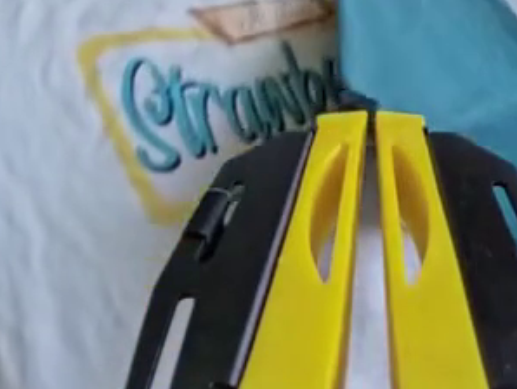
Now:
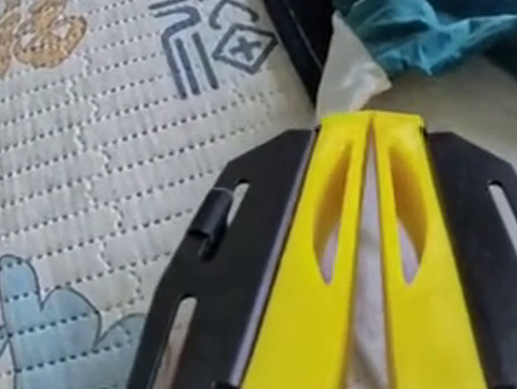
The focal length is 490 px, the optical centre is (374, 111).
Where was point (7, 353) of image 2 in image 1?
out of view
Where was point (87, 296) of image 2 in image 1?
out of view
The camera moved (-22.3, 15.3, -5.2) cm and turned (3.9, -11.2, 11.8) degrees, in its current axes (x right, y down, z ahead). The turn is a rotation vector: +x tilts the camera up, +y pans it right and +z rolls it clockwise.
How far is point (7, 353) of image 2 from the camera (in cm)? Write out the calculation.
In image 1: out of view, so can't triangulate
Depth by eye ~ 16.7 cm
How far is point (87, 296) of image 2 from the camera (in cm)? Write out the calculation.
In image 1: out of view, so can't triangulate
Depth by eye ~ 19.2 cm
